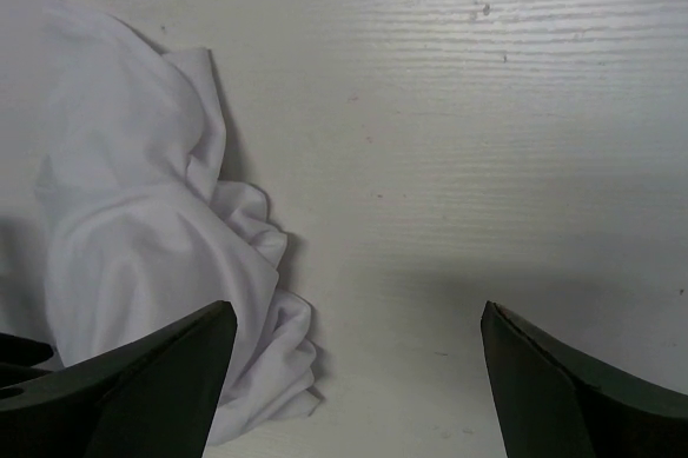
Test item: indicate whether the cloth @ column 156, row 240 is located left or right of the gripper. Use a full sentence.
In the photo, the cloth @ column 156, row 240 is found to the left of the gripper.
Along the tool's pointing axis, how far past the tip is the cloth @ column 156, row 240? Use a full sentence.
In the gripper's forward direction, the gap from the tips to the cloth @ column 156, row 240 measures 8.1 centimetres.
